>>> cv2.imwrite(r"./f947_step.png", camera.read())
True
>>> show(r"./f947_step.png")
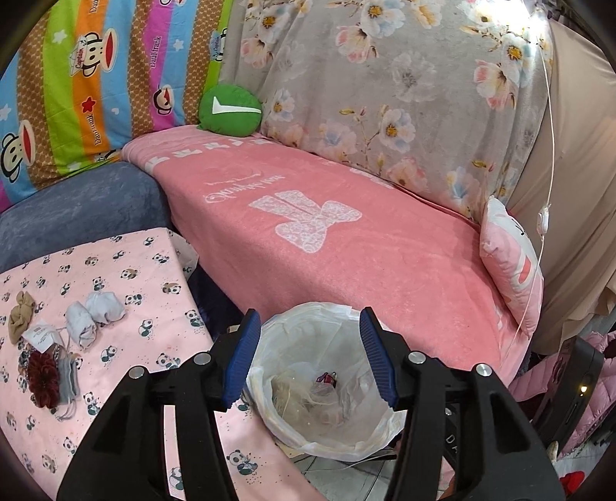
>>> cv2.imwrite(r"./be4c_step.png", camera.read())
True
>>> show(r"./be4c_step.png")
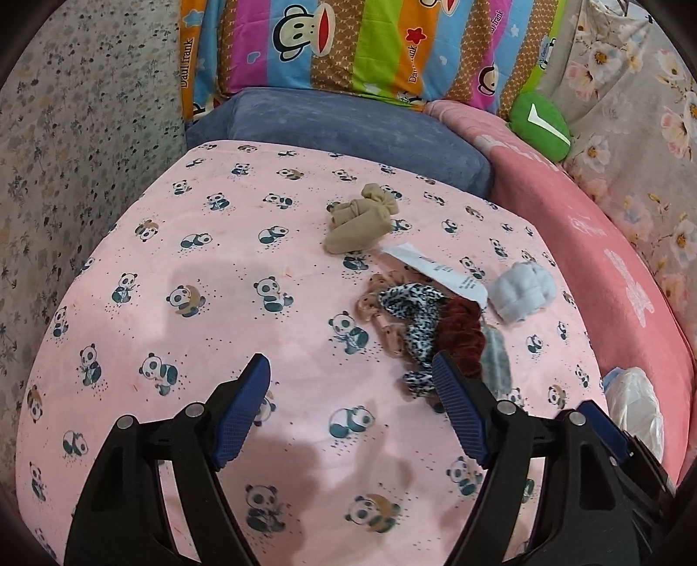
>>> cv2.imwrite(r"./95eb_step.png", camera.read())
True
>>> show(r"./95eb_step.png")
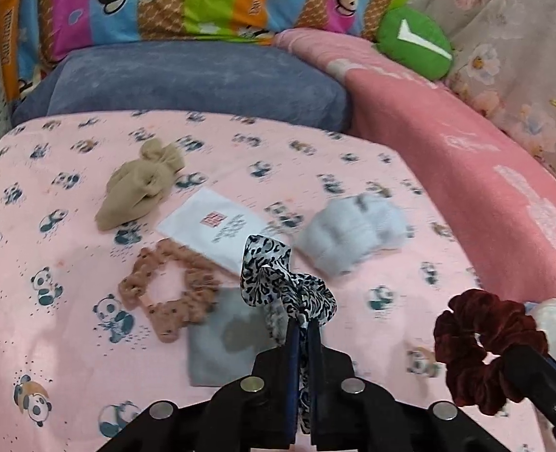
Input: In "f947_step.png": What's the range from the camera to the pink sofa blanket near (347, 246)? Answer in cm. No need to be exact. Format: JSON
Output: {"value_cm": 52}
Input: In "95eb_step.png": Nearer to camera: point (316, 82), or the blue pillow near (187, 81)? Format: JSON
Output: {"value": "blue pillow near (187, 81)"}
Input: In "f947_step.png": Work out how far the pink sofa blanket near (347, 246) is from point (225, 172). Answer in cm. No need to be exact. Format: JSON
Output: {"value_cm": 45}
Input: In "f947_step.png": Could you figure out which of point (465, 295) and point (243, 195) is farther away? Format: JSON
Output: {"value": "point (243, 195)"}
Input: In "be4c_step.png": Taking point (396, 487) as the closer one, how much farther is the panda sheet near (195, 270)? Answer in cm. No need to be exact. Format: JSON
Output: {"value_cm": 7}
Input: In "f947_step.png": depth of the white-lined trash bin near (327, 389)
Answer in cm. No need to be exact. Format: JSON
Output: {"value_cm": 45}
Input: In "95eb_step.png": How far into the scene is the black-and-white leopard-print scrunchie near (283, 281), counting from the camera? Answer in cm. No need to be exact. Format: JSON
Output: {"value_cm": 13}
